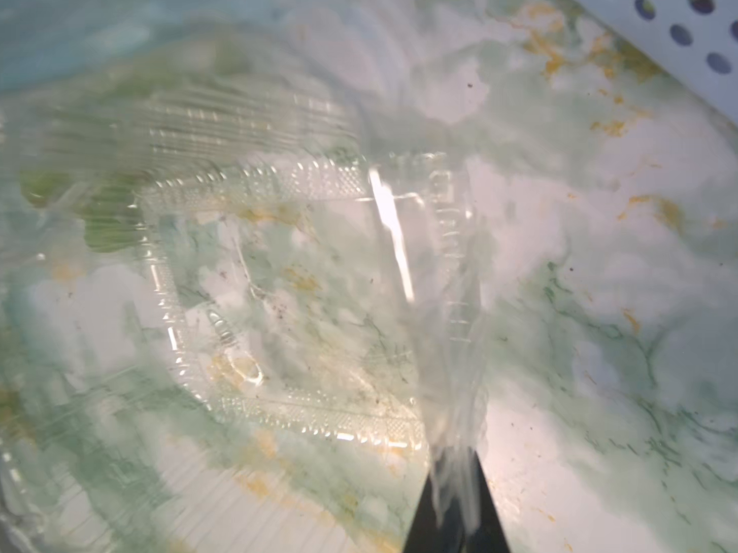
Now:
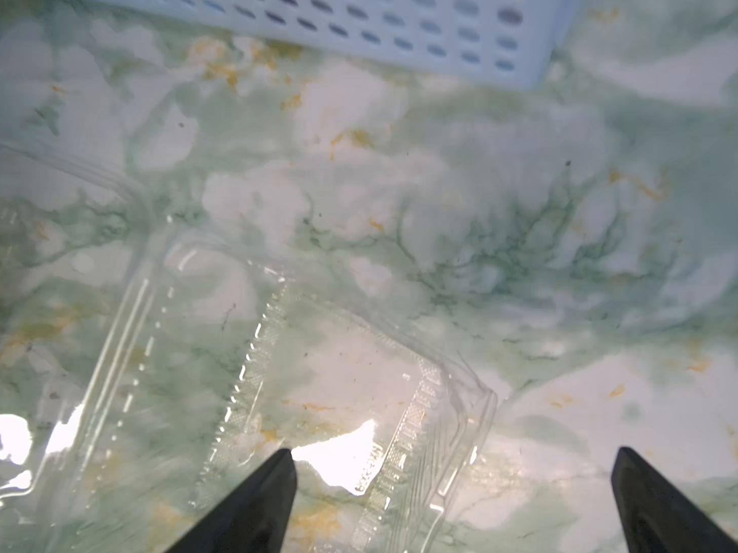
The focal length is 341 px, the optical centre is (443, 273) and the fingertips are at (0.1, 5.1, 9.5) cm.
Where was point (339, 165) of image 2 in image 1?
[625, 229]
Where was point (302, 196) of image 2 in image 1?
[561, 237]
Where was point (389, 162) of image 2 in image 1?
[689, 261]
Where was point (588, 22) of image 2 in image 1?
out of view
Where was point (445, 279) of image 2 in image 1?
[681, 431]
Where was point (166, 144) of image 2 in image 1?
[443, 97]
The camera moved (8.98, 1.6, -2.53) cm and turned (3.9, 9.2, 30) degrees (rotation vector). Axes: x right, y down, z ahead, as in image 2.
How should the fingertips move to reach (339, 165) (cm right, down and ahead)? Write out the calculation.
Match in image 1: (625, 229)
Lens distortion: small
Corrected for the turn = (625, 229) rotated by (-3.9, -9.2, -30) degrees = (524, 188)
Disparity in x = 524 - 339 = 185 px
Pixels from centre = 524 - 443 = 81 px
Depth = (focal length · move right - pixels from centre · move ahead) / disparity = (341 · 8.98 - 81 · (-2.53)) / 185 = (3062.18 - (-204.93)) / 185 = 3267.11 / 185 = 17.7 cm
Right of the camera ≈ -5.4 cm
Down from the camera ≈ -5.3 cm
From the fingertips = (right, down, depth) - fingertips = (-5.4, -5.3, 17.7) - (0.1, 5.1, 9.5) = (-5.5, -10.4, 8.2) cm
Would the fingertips close on that exact spot? no
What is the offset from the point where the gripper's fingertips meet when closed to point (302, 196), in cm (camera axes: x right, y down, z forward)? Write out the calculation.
Match in image 1: (561, 237)
Lens distortion: small
Corrected for the turn = (561, 237) rotated by (-3.9, -9.2, -30) degrees = (478, 222)
Disparity in x = 478 - 302 = 176 px
Pixels from centre = 478 - 443 = 35 px
Depth = (focal length · move right - pixels from centre · move ahead) / disparity = (341 · 8.98 - 35 · (-2.53)) / 176 = (3062.18 - (-88.55)) / 176 = 3150.73 / 176 = 17.9 cm
Right of the camera ≈ -7.5 cm
Down from the camera ≈ -3.8 cm
From the fingertips = (right, down, depth) - fingertips = (-7.5, -3.8, 17.9) - (0.1, 5.1, 9.5) = (-7.6, -8.9, 8.4) cm
Would the fingertips close on that exact spot? no
